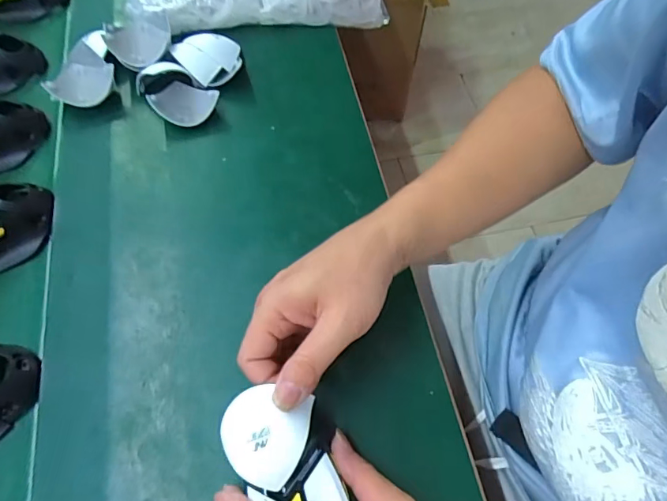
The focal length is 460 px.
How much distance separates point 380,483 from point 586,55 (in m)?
0.313

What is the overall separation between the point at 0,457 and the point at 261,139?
0.332 m

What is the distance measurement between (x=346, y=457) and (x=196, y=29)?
47.5 cm

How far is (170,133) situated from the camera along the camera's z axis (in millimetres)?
449

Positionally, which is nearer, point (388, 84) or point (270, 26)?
point (270, 26)

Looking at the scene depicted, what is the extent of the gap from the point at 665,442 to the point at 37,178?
0.549m

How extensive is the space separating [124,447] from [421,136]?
118.6 centimetres

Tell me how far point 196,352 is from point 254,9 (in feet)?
1.277

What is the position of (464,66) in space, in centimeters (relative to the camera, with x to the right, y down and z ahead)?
(41.5, -58.1, 144.1)

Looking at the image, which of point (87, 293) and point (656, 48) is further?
point (87, 293)

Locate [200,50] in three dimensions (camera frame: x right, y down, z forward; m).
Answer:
(-0.138, -0.208, 0.473)

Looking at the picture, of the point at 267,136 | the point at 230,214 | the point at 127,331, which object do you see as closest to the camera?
the point at 127,331

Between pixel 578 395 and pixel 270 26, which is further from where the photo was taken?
pixel 270 26

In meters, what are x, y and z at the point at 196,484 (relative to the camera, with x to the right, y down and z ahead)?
(-0.094, 0.160, 0.312)

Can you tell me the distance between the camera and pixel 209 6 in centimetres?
50.7

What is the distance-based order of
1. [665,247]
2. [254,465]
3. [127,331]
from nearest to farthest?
[665,247]
[254,465]
[127,331]

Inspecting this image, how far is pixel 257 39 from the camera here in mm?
516

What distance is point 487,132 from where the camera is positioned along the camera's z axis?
338mm

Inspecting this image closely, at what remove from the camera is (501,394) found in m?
0.405

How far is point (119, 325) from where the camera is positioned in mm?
360

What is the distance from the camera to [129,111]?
483mm

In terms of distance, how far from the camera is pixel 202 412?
330mm

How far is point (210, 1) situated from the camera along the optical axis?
19.90 inches
